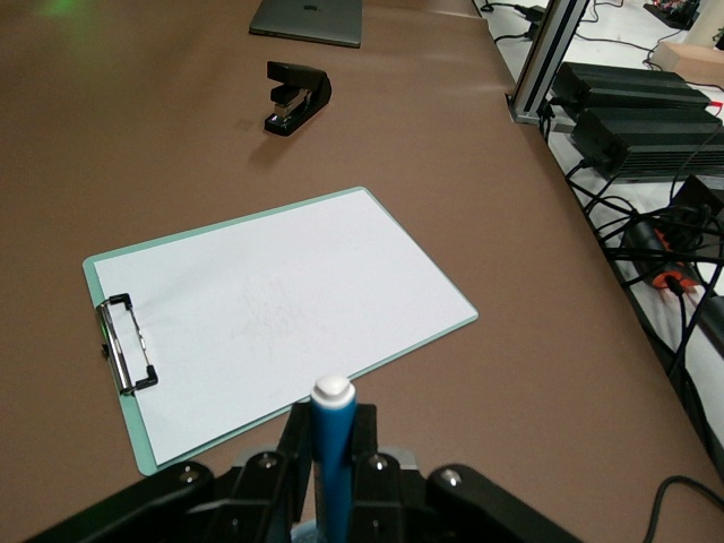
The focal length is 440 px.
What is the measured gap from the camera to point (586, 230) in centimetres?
54.9

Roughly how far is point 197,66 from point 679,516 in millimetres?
811

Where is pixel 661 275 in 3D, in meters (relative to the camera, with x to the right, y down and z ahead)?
(0.335, 0.002, 0.490)

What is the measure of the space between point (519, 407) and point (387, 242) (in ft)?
0.694

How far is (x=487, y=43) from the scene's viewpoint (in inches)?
38.06

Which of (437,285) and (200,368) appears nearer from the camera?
(200,368)

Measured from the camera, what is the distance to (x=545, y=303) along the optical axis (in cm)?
45.1

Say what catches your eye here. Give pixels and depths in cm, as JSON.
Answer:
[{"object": "white clipboard", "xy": [272, 311], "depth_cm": 39.1}, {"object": "black stapler", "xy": [298, 97], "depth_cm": 60.2}, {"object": "blue marker", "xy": [333, 447], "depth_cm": 14.1}]

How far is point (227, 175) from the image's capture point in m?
0.518

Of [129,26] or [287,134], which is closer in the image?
[287,134]

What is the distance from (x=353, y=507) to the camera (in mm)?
95

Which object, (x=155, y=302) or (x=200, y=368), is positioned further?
(x=155, y=302)

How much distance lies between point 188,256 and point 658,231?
539 millimetres

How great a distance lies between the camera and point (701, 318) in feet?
1.541

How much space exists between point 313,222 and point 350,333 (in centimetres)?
14.9

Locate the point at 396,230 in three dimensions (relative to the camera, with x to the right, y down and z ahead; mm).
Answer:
(36, -48, 492)

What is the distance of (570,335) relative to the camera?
42.7 centimetres

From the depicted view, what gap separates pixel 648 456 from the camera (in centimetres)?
35.2
